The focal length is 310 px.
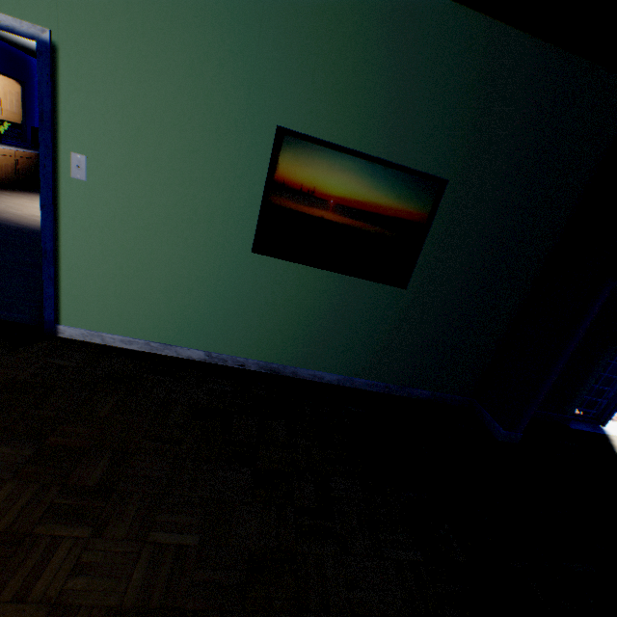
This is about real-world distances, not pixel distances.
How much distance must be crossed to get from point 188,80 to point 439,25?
72.1 inches

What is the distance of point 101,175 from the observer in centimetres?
235

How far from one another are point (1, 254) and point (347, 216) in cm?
453

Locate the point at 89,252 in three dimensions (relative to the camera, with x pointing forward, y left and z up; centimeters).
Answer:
(254, 181, 46)

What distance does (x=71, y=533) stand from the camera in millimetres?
1442

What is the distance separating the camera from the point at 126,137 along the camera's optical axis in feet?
7.47

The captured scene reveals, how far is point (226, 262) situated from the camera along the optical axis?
2678mm

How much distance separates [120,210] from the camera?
2.45 meters

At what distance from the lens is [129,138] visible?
89.8 inches

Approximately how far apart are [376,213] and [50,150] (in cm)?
251

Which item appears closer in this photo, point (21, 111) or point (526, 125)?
point (526, 125)

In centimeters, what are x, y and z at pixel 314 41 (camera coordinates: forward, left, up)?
(217, -4, 188)

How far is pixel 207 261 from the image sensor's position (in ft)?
8.73

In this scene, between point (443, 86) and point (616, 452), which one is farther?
point (616, 452)

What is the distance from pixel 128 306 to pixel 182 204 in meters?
1.03

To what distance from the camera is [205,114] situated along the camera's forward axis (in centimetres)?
227

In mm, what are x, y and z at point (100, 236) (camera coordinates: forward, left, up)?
(2508, 1689, 584)

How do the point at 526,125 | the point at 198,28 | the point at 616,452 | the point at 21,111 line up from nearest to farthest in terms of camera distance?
1. the point at 198,28
2. the point at 526,125
3. the point at 616,452
4. the point at 21,111

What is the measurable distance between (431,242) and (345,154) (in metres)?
1.08

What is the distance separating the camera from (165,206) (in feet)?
8.11

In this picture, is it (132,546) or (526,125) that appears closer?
(132,546)

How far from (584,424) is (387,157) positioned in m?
4.14

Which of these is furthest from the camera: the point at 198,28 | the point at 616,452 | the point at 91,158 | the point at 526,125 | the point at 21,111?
the point at 21,111
